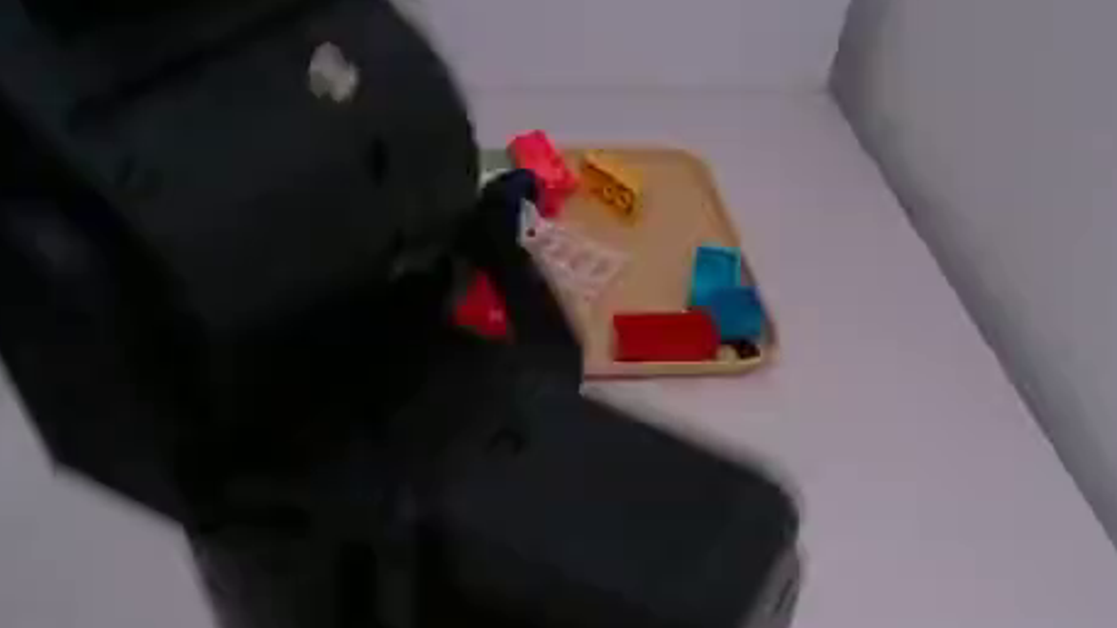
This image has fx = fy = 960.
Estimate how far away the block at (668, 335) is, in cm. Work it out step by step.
Real size: about 6.6 cm
Edge pixels: (614, 335), (717, 335)
Size in the image = 717 - 614 = 103 px
Depth = focal length * real size / size in the image = 960 * 6.6 / 103 = 61.5 cm
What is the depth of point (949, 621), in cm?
49.6
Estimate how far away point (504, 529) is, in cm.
14.0
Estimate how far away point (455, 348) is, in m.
0.18
